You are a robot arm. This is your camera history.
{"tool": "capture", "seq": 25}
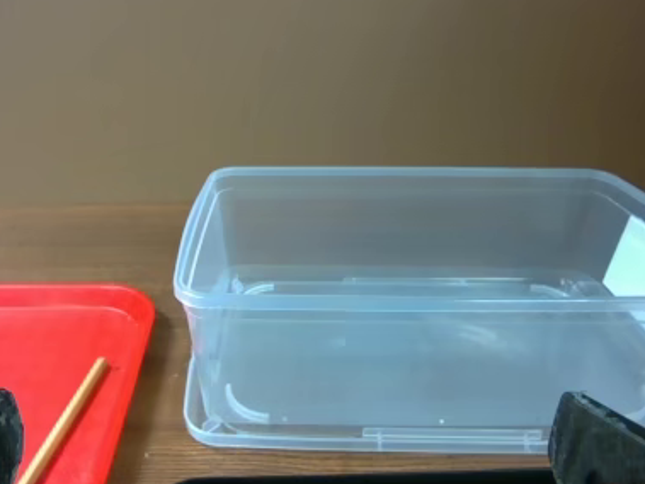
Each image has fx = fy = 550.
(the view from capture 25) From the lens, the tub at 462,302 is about 11.0 in away.
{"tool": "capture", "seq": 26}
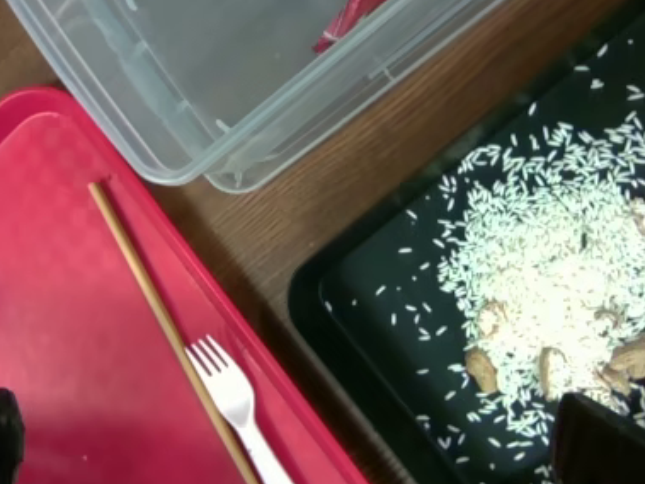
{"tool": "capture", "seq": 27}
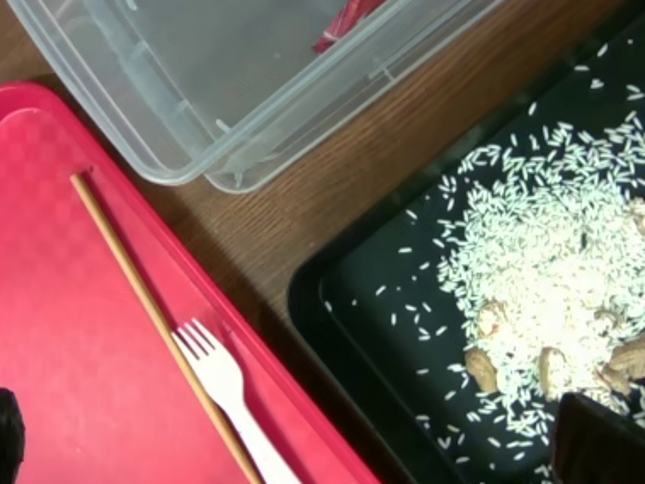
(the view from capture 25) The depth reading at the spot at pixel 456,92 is 23.2 in.
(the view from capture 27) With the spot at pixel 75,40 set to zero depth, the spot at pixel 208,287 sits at 2.8 in.
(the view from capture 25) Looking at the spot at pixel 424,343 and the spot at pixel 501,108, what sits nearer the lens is the spot at pixel 424,343.
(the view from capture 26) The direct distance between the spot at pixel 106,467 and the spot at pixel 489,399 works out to 9.4 in.
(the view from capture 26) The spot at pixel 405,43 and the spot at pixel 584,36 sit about 3.5 in from each other.
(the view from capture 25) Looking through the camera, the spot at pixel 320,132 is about 23.3 in away.
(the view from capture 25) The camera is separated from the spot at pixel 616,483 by 3.2 in.
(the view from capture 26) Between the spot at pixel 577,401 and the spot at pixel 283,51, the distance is 10.6 in.
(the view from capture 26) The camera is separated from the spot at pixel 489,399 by 12.1 in.
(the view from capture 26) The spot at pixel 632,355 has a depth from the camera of 11.5 in.
